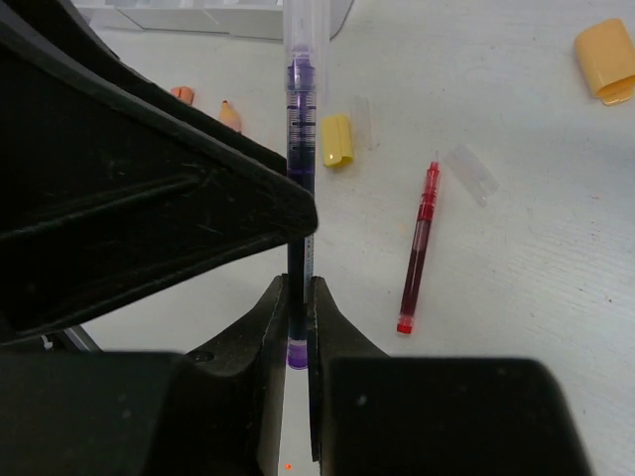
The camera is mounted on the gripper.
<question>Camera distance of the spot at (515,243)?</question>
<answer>I'd say 23.2 cm.</answer>
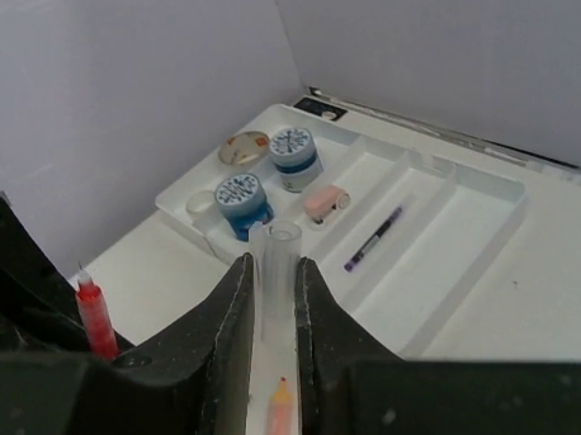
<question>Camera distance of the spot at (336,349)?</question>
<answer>I'd say 8.2 cm.</answer>
